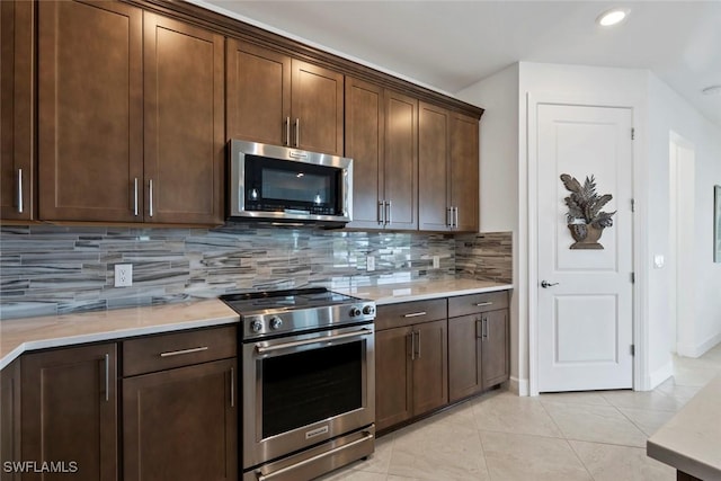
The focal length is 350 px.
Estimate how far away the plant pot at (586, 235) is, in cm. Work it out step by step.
Edges: (568, 228), (604, 228)
Physical size ≈ 30.4 cm
Apparent size = 604 - 568 = 36 px
Depth = focal length * physical size / apparent size = 350 * 30.4 / 36 = 295.6 cm
